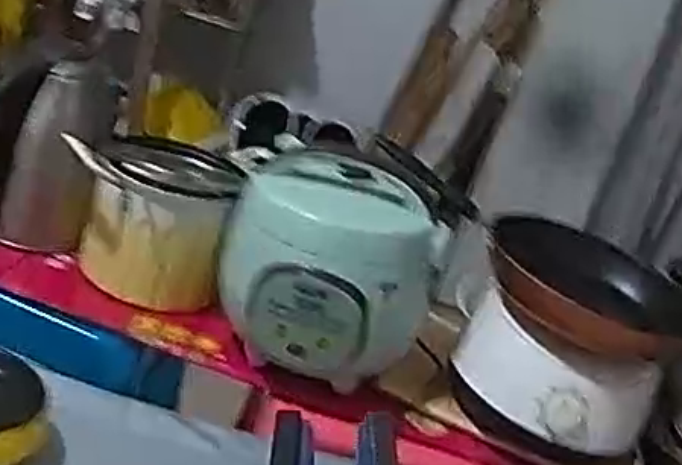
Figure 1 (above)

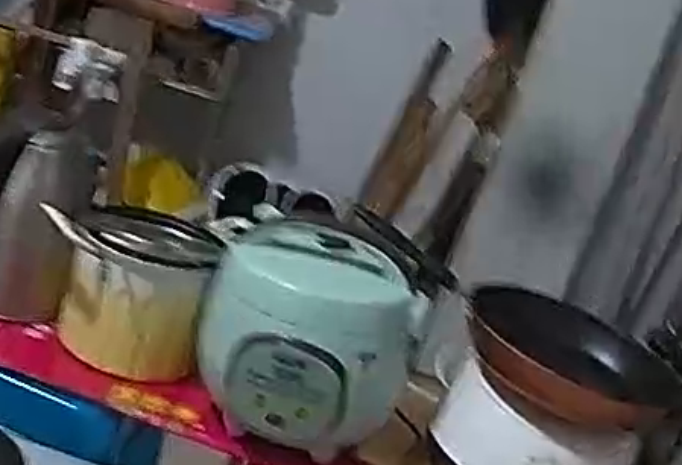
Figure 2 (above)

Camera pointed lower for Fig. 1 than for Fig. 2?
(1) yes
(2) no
1
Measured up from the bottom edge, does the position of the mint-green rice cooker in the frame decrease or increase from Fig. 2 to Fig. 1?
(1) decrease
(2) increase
2
